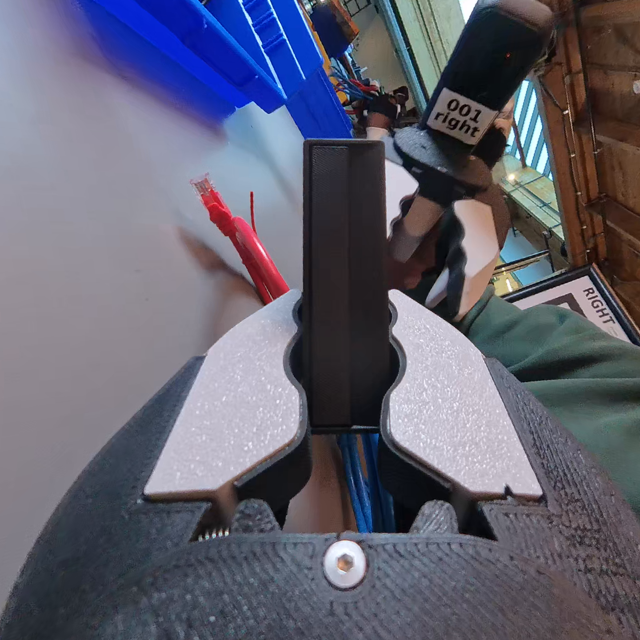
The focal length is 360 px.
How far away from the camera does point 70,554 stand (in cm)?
5.8

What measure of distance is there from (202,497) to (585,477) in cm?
6.9

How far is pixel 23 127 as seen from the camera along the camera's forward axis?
156mm

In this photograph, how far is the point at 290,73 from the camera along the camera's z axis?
0.375 m

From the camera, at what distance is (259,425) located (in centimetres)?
7.6

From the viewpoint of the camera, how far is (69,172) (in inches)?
6.51

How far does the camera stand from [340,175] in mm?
102

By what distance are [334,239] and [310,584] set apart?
0.256 feet

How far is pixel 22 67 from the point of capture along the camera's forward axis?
0.168 metres

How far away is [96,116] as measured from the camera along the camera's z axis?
0.196 m

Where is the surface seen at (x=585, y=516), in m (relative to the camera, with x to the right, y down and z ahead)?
(0.045, 0.033, 0.056)

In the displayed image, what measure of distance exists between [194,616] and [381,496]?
0.845 feet

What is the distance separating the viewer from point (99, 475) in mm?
68

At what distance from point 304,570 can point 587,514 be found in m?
0.048

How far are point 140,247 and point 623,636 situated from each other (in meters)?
0.204

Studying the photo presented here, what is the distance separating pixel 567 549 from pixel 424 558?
24mm

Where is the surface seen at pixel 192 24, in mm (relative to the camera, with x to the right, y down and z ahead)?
(-86, -204, 254)

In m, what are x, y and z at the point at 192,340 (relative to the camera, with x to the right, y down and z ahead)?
(-0.063, 0.010, 0.189)
